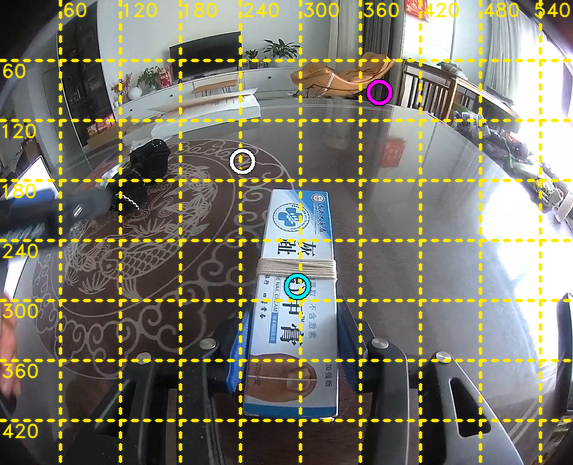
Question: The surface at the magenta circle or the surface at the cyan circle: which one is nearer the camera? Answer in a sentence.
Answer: The nearer to the camera, of the surface at the magenta circle and the surface at the cyan circle, is the surface at the cyan circle.

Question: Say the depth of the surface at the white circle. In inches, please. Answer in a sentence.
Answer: Along the camera's viewing axis, the surface at the white circle is 10.4 inches out.

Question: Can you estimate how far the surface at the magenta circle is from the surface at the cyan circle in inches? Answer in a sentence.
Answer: From the surface at the cyan circle to the surface at the magenta circle it is 117.1 inches.

